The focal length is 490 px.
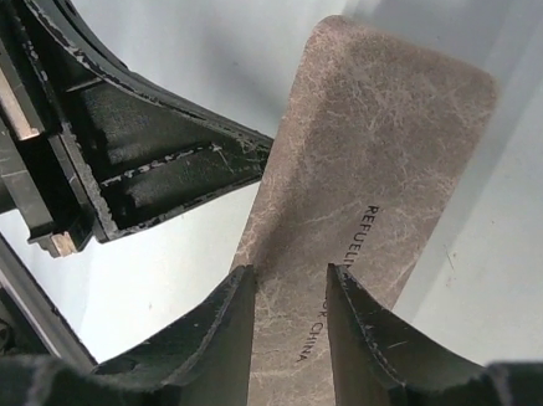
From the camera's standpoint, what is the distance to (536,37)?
6.68 inches

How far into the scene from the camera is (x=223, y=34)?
0.885ft

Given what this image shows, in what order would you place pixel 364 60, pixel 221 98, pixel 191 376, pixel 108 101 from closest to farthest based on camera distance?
pixel 191 376 → pixel 364 60 → pixel 108 101 → pixel 221 98

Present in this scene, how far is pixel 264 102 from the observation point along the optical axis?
0.840ft

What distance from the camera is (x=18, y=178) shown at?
185 mm

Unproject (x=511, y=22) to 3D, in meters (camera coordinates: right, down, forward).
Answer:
(0.088, -0.066, 0.174)

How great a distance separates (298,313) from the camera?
167mm

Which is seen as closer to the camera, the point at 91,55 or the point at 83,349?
the point at 91,55

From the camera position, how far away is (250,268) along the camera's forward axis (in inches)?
5.43

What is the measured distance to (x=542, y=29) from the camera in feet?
0.551

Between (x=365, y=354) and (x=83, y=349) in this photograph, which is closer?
(x=365, y=354)

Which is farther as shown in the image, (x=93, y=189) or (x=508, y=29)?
(x=93, y=189)

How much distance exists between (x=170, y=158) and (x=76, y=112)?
0.132ft

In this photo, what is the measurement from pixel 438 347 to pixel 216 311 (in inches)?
1.79

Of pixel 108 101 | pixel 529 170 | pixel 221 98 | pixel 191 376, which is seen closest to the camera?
pixel 191 376

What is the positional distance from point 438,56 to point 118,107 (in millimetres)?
123

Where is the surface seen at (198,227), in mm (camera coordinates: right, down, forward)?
(-45, 16, 304)

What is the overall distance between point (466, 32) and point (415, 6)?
25mm

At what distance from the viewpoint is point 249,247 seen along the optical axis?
6.10 inches

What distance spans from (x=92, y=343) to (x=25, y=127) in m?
0.275

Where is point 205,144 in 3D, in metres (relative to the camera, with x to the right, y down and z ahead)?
(-0.028, -0.025, 0.212)

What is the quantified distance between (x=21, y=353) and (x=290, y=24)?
417 millimetres

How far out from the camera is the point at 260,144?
21.7cm
